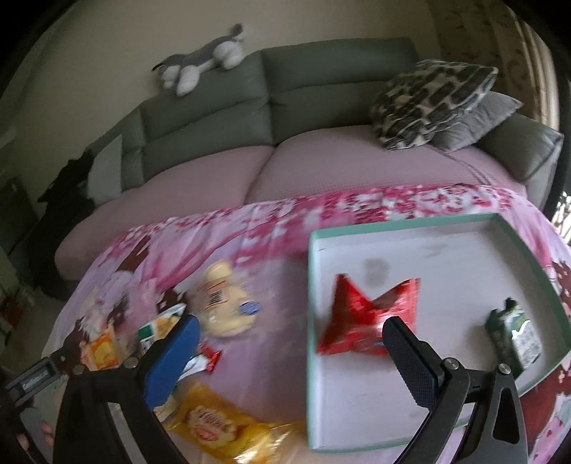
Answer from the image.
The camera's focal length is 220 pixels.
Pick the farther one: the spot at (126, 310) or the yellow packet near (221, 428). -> spot at (126, 310)
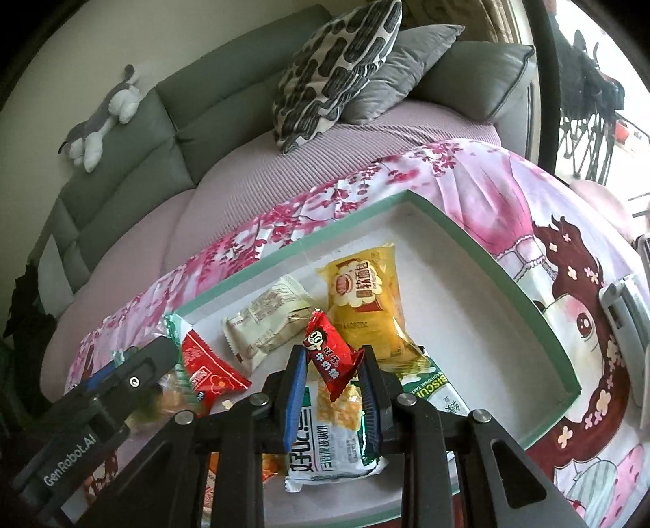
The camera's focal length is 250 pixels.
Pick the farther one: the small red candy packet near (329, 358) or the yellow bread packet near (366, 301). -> yellow bread packet
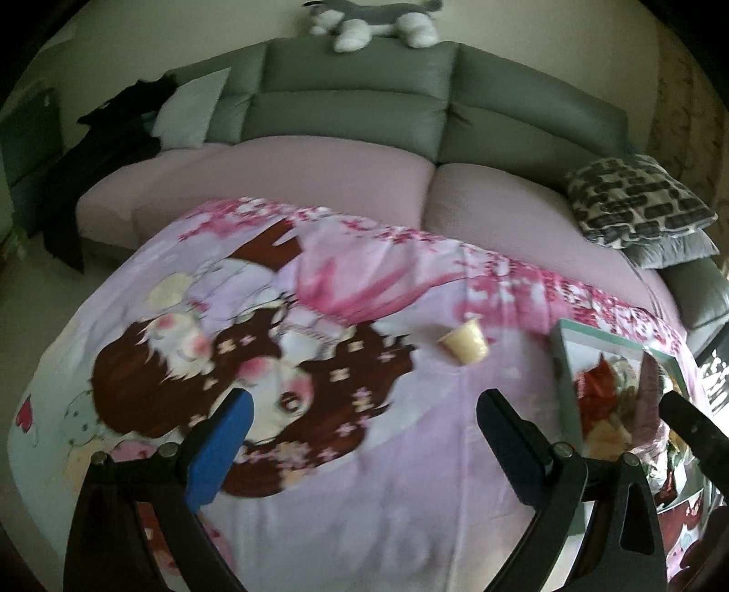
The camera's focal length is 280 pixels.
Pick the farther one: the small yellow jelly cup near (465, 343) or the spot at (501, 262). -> spot at (501, 262)
